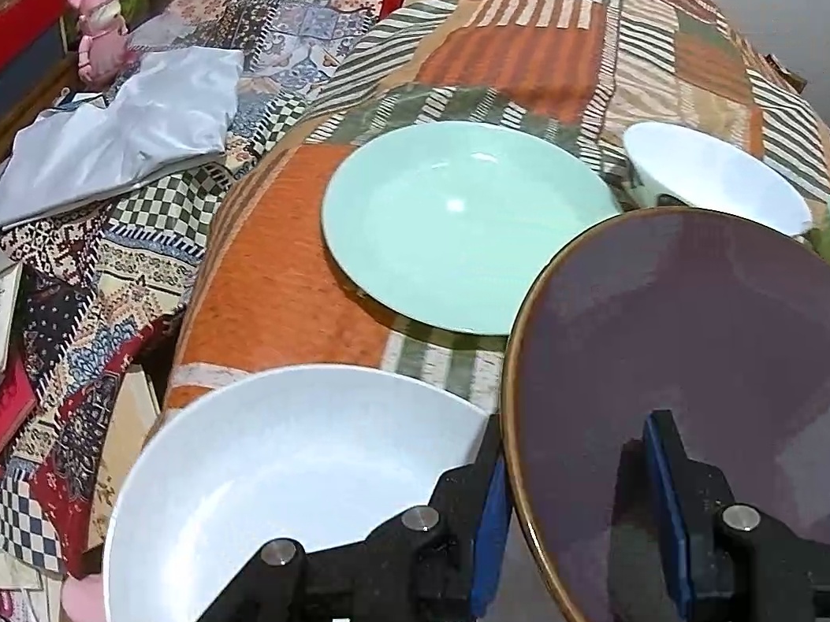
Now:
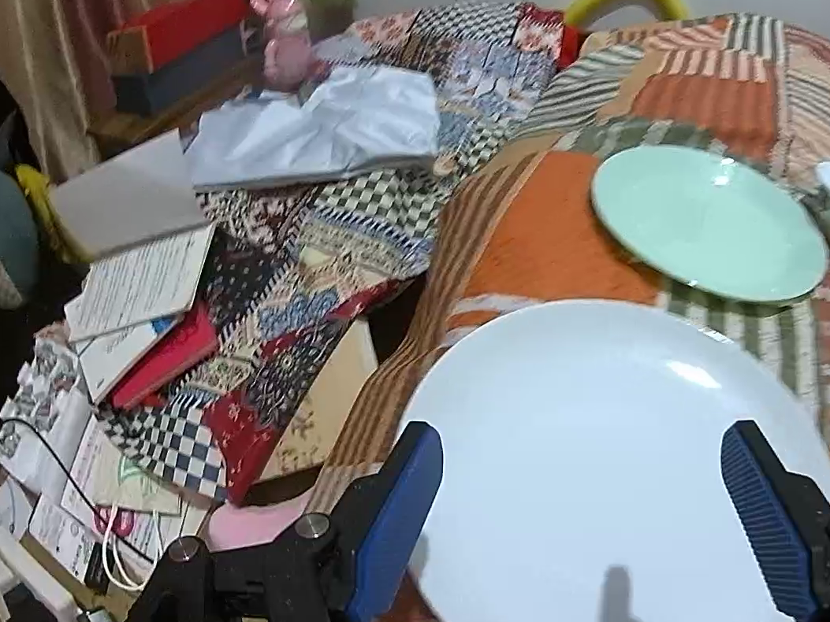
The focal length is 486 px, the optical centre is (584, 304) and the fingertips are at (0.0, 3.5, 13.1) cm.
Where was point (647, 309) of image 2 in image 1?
[362, 369]
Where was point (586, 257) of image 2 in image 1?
[311, 296]
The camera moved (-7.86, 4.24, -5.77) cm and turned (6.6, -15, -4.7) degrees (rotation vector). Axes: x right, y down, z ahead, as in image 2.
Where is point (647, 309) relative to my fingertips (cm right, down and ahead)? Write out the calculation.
Same point in image 1: (362, 369)
Lens distortion: too large to triangulate
Estimated depth ≈ 25.5 cm
Right of the camera = (x − centre x) × depth / focal length = (647 − 584) × 25.5 / 486 = 3.3 cm
Down from the camera = (y − centre y) × depth / focal length = (309 − 304) × 25.5 / 486 = 0.3 cm
From the fingertips = (right, down, depth) − fingertips = (3.3, 0.3, 25.5) − (0.0, 3.5, 13.1) = (3.3, -3.2, 12.4) cm
Between the fingers? no
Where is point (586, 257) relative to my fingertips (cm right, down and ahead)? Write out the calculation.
Same point in image 1: (311, 296)
Lens distortion: too large to triangulate
Estimated depth ≈ 29.8 cm
Right of the camera = (x − centre x) × depth / focal length = (586 − 584) × 29.8 / 486 = 0.1 cm
Down from the camera = (y − centre y) × depth / focal length = (257 − 304) × 29.8 / 486 = -2.9 cm
From the fingertips = (right, down, depth) − fingertips = (0.1, -2.9, 29.8) − (0.0, 3.5, 13.1) = (0.1, -6.4, 16.7) cm
Between the fingers? no
